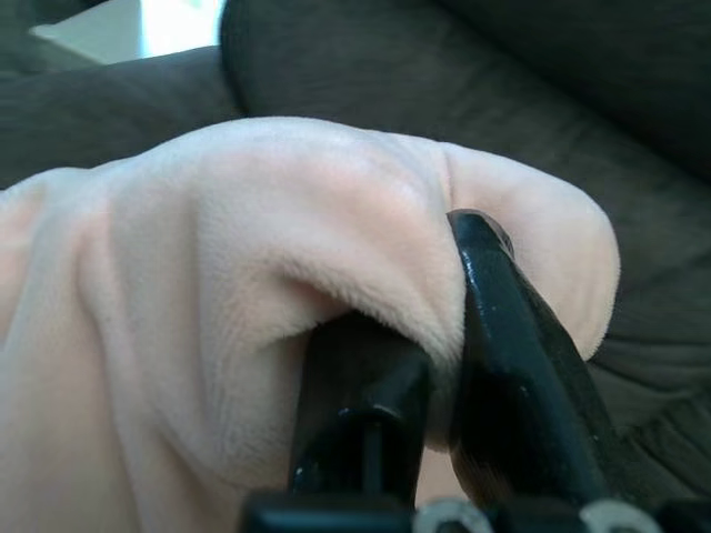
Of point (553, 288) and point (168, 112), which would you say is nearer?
point (553, 288)

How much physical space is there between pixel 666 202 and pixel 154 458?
435 millimetres

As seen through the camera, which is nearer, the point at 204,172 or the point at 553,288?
the point at 204,172

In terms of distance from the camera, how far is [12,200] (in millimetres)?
92

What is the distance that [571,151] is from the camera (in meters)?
0.396

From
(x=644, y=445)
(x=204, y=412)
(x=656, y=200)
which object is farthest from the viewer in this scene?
(x=644, y=445)

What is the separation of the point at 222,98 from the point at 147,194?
0.493 meters

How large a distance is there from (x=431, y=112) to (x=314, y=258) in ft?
1.321

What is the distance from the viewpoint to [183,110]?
48.6 centimetres

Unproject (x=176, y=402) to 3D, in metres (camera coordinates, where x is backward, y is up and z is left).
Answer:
(-0.068, -0.023, 0.028)

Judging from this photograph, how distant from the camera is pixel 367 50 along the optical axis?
1.429 ft

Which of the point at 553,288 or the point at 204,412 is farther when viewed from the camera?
the point at 553,288

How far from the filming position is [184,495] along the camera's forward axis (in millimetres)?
73

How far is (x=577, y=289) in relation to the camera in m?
0.092

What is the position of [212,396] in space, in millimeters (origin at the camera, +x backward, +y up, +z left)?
(-61, -20, 20)

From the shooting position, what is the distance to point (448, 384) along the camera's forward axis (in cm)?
5.9

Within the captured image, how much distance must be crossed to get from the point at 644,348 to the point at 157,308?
468mm

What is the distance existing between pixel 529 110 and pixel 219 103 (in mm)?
334

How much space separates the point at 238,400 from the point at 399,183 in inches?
1.44

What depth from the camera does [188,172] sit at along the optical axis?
68mm

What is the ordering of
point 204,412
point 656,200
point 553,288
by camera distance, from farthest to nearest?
point 656,200 → point 553,288 → point 204,412

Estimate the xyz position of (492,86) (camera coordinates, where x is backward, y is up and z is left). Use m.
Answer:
(-0.409, 0.153, -0.125)

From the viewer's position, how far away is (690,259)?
0.382 m
